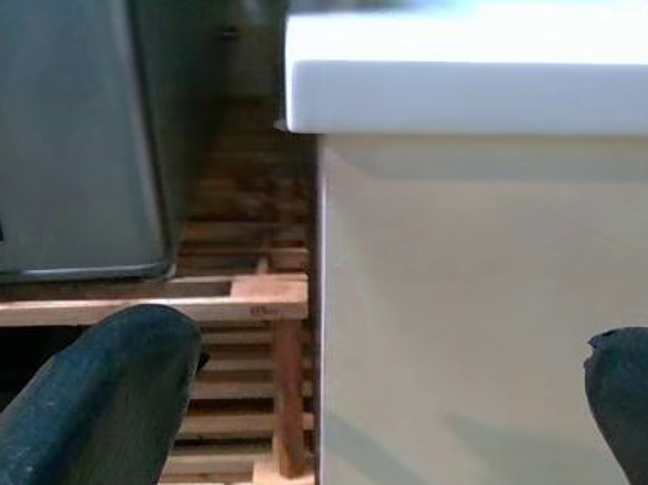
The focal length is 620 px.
measured depth of point x=119, y=273 ... 16.6 inches.
farther object (point x=138, y=313 | point x=403, y=395) ... Point x=403, y=395.
extra depth of point x=8, y=220 over point x=290, y=86 ... 4.0 inches.
point x=353, y=255 z-depth ... 13.6 inches.
range to point x=489, y=241 ... 13.4 inches.
point x=8, y=220 to point x=489, y=241 straight line ... 11.4 inches.
